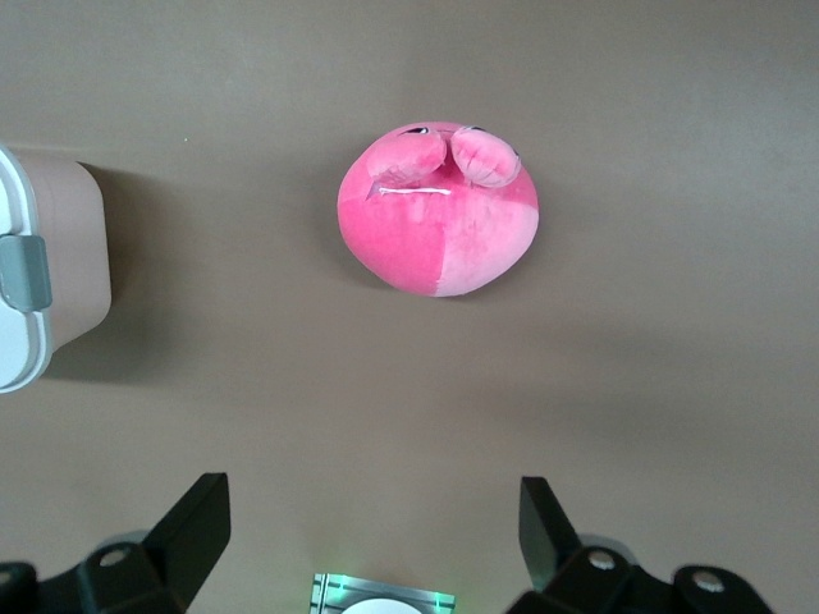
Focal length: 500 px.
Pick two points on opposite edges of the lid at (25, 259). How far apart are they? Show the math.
Actual span ~ 18.8 cm
Edges: (25, 175), (25, 384)
Span in the image = 384 - 175 = 209 px
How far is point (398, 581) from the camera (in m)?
0.665
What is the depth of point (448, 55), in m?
0.497
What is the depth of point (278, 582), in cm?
67.5
